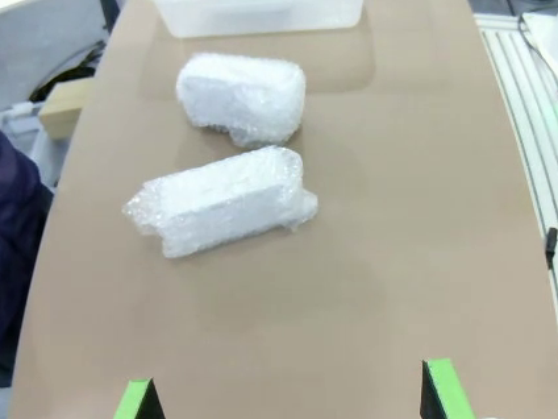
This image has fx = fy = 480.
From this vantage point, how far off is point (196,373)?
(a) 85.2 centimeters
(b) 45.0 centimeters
b
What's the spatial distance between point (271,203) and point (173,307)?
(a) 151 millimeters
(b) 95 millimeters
a
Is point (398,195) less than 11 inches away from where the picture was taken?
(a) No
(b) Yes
a
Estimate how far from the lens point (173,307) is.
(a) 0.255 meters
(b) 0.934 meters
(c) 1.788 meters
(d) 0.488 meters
d
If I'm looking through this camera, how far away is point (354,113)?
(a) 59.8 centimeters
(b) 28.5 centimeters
a
